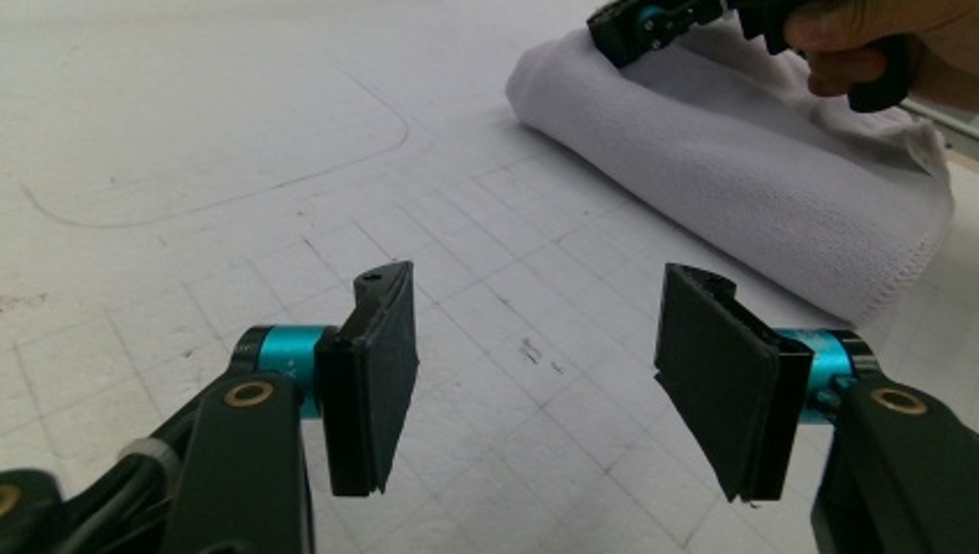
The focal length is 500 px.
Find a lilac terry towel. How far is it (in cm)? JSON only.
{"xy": [804, 183], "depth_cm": 19.4}
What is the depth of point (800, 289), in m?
0.20
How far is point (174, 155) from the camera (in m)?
0.19
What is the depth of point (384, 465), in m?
0.08
